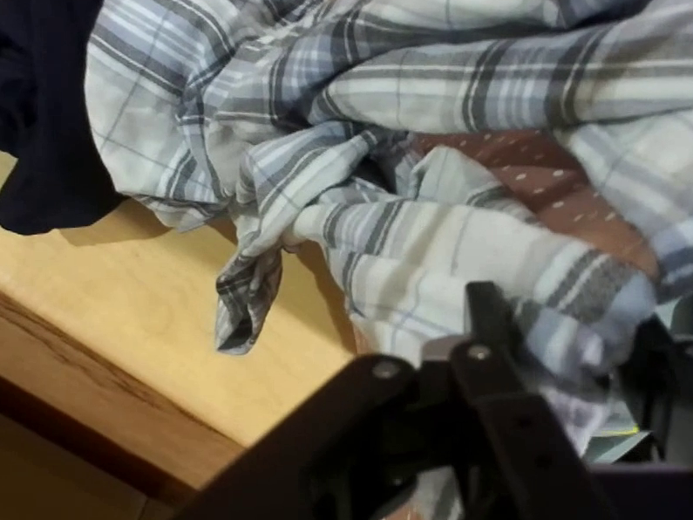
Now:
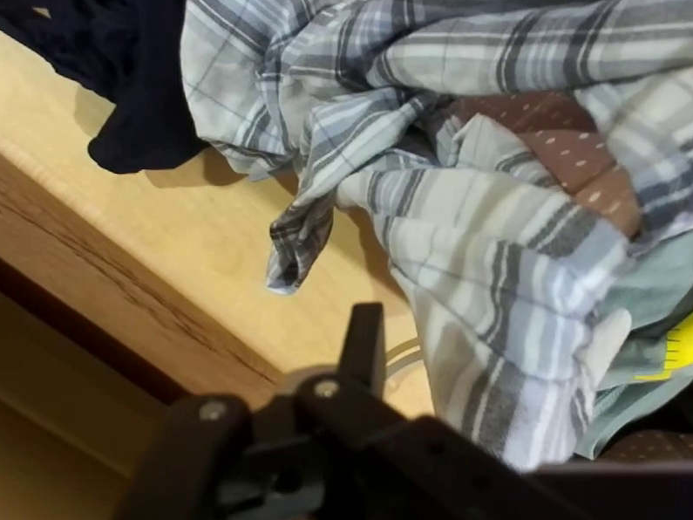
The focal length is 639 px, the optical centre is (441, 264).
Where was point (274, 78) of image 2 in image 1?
[197, 120]
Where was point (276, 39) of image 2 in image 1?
[193, 77]
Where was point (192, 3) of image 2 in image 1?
[93, 45]
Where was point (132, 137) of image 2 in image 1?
[38, 195]
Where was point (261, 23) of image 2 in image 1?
[174, 60]
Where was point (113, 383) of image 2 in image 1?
[43, 453]
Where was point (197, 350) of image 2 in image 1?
[137, 407]
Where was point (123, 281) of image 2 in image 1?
[51, 340]
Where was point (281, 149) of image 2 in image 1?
[211, 197]
